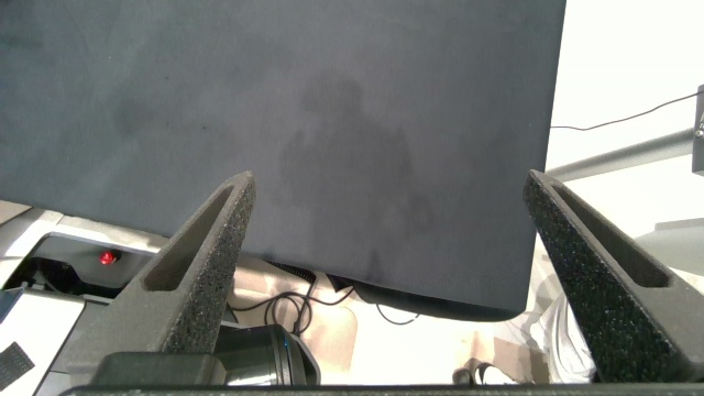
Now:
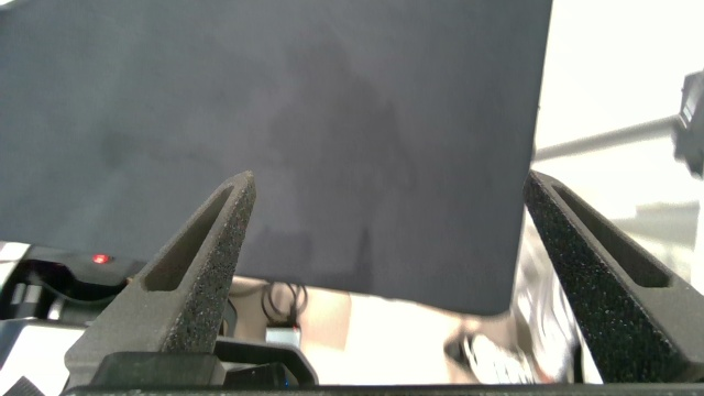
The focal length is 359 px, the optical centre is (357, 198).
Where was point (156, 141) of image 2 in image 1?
[171, 111]
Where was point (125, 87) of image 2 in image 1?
[146, 59]
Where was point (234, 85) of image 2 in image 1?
[252, 63]
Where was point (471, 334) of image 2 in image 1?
[482, 365]
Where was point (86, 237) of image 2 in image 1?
[93, 201]
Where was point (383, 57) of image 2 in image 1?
[398, 45]
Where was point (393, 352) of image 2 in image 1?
[399, 379]
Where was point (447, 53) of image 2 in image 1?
[461, 44]
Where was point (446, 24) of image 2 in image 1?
[460, 17]
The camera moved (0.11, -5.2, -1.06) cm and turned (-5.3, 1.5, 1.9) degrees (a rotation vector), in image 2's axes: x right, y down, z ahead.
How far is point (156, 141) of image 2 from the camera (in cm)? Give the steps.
Same point in image 1: (171, 111)
Lens distortion: small
Corrected for the turn = (171, 111) rotated by (5.3, -1.5, -1.9) degrees = (150, 80)
Disparity in y = 80 − 141 = -61 px
Pixels from centre = 80 − 198 = -118 px
Depth = (focal length × move down − pixels from centre × move ahead) / disparity = (359 × (-5.2) − (-118) × (-1.06)) / (-61) = (-1866.8 − 125.08) / (-61) = -1991.88 / (-61) = 32.7 cm
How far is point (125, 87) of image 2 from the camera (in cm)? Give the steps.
Same point in image 1: (146, 59)
Lens distortion: small
Corrected for the turn = (146, 59) rotated by (5.3, -1.5, -1.9) degrees = (119, 24)
Disparity in y = 24 − 87 = -63 px
Pixels from centre = 24 − 198 = -174 px
Depth = (focal length × move down − pixels from centre × move ahead) / disparity = (359 × (-5.2) − (-174) × (-1.06)) / (-63) = (-1866.8 − 184.44) / (-63) = -2051.24 / (-63) = 32.6 cm
